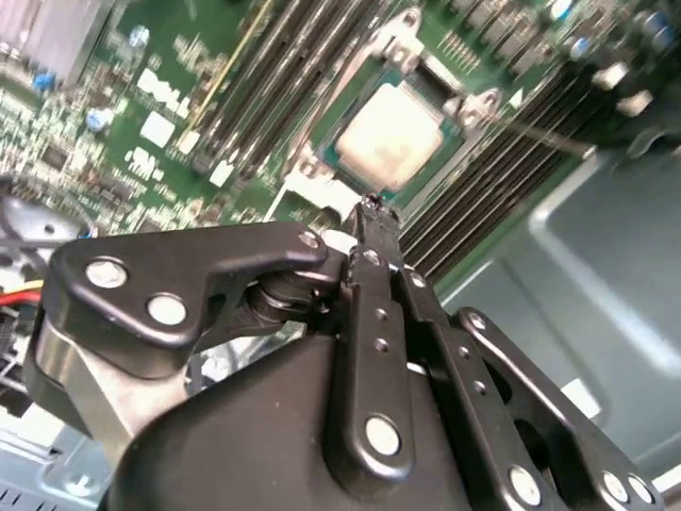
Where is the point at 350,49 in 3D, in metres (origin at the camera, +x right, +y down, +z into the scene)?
(0.005, -0.095, 0.195)

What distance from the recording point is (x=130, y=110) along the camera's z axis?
0.676ft

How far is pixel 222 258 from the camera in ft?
0.294

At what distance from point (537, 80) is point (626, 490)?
18.5 centimetres

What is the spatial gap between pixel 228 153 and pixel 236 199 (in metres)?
0.028

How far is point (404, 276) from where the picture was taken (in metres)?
0.128

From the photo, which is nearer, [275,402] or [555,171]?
[275,402]

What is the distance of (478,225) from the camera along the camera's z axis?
0.239 metres

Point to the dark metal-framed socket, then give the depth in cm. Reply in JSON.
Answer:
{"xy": [314, 169], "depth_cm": 21.7}

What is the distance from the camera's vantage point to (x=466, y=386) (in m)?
0.083

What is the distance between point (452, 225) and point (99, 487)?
0.785ft

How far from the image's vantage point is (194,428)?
5.8cm

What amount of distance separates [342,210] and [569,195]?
0.124 metres

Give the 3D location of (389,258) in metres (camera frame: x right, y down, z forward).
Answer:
(0.017, 0.002, 0.138)

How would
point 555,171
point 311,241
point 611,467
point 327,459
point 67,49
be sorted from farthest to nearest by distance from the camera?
1. point 555,171
2. point 67,49
3. point 311,241
4. point 611,467
5. point 327,459

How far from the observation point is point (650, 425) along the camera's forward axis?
0.133 metres

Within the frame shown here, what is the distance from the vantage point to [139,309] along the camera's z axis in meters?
0.067

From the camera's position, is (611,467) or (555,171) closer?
(611,467)
